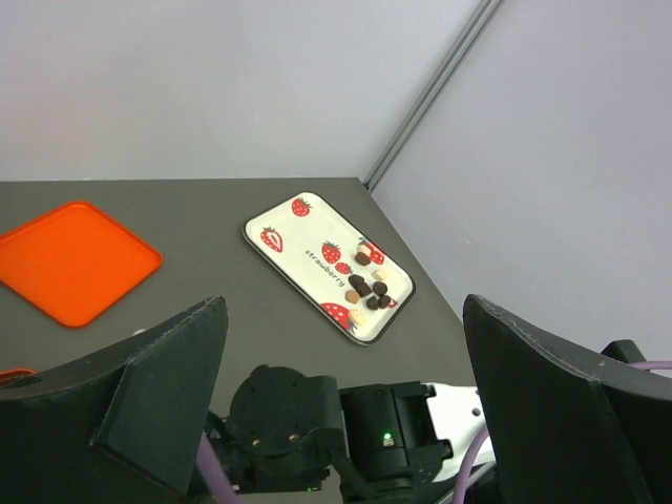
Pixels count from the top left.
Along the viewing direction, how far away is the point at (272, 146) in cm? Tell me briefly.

The camera is 90.4 centimeters from the point at (272, 146).

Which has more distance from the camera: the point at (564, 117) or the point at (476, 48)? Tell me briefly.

The point at (476, 48) lies farther out.

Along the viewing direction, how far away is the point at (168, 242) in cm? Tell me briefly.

It's roughly 72.9 centimeters from the lens.

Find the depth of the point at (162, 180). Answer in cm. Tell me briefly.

I'd estimate 81.8 centimeters.

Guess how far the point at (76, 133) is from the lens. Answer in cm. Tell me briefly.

Around 66.0 centimeters.

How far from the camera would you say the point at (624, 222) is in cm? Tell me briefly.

Looks like 73.2 centimeters.

